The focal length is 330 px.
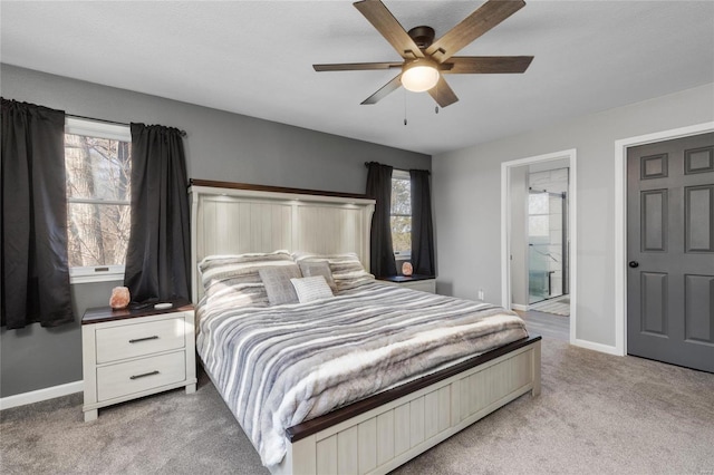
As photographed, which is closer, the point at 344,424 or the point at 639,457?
the point at 344,424

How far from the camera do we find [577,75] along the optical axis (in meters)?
2.66

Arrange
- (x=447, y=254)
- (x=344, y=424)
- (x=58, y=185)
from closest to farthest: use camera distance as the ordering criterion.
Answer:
(x=344, y=424) < (x=58, y=185) < (x=447, y=254)

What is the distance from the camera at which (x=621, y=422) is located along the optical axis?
2184 millimetres

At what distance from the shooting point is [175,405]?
8.04ft

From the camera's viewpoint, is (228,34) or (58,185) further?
(58,185)

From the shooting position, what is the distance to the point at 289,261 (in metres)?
3.33

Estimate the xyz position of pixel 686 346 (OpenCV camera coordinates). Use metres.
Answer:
(3.07, 1.01, 3.05)

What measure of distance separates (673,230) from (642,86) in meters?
1.38

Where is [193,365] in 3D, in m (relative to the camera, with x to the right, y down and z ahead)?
(-1.31, 1.02, 2.63)

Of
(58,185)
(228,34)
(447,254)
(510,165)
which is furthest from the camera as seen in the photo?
(447,254)

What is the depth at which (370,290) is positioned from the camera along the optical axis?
3312 mm

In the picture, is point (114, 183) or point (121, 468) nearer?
point (121, 468)

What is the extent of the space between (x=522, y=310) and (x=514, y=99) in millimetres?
3496

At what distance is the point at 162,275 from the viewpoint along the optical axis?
2910mm

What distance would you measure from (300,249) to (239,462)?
2133mm

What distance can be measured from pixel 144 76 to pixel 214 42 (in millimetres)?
866

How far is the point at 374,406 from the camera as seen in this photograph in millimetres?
1564

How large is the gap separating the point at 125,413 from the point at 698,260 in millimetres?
4939

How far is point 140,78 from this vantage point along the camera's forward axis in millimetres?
2668

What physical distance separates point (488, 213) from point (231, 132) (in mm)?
3443

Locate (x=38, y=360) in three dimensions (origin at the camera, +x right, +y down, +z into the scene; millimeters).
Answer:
(-2476, 958, 2551)

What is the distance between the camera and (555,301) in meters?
5.93
